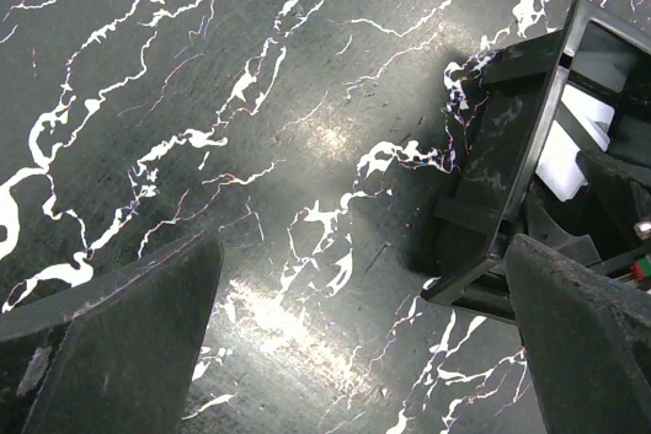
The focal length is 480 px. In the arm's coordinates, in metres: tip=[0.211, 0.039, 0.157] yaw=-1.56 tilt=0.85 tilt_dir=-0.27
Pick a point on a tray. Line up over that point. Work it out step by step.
Tray: pixel (501, 167)
Going straight down, the gripper lands at: (294, 199)
Gap right in the picture: about 0.104 m
Gap up in the picture: about 0.019 m
Picture right, in the arm's axes = (cos(yaw), sin(yaw)) = (cos(-1.56), sin(-1.56)) = (0.011, -1.000)
Picture up, in the arm's axes = (-sin(yaw), cos(yaw)) = (1.000, 0.011)
Move = gap right * picture right + gap up * picture up = 0.104 * (0.011, -1.000) + 0.019 * (1.000, 0.011) = (0.020, -0.104) m
New position = tip + move = (0.211, 0.039) + (0.020, -0.104) = (0.231, -0.065) m
Length of the move = sqrt(0.020^2 + (-0.104)^2) = 0.106 m
Lined up before the move (within 0.02 m)? 0.106 >= 0.02, so no
